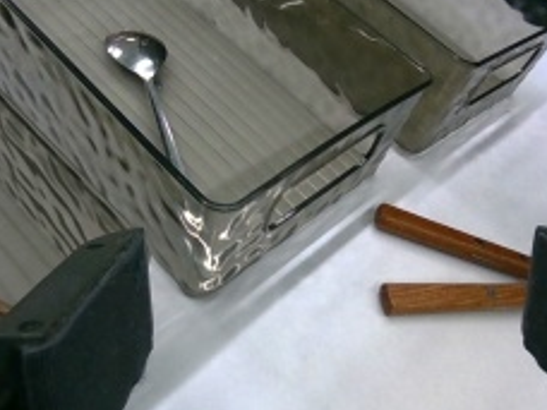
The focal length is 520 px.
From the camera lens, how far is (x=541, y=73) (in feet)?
1.470

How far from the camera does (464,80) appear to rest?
293mm

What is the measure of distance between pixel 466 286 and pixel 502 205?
0.089 meters

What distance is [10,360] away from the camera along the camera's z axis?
0.210 feet

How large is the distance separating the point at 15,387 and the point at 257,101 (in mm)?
291

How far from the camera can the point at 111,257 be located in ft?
0.283

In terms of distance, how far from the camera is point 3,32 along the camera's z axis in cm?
25.0

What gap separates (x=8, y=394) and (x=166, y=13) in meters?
0.353

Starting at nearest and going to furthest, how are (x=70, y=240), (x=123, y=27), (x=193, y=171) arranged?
(x=70, y=240) < (x=193, y=171) < (x=123, y=27)

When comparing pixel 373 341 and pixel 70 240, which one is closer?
pixel 70 240

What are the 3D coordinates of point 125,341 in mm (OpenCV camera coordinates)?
(-25, 23, 88)

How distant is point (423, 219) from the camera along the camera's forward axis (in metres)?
0.297

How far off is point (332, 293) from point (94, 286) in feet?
0.656

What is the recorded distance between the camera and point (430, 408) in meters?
0.240

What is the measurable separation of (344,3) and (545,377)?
230mm

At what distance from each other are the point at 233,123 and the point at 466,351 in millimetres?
187

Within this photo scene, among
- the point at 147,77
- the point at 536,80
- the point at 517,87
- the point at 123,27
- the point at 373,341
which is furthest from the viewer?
the point at 536,80

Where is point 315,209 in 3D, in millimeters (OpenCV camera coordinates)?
(23, 3, 276)

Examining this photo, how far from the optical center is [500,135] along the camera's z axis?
0.382m

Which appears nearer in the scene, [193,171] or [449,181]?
[193,171]

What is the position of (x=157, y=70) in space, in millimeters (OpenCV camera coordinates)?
(-72, -84, 331)

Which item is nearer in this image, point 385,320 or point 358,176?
point 385,320

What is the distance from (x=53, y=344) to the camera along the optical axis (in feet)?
0.214
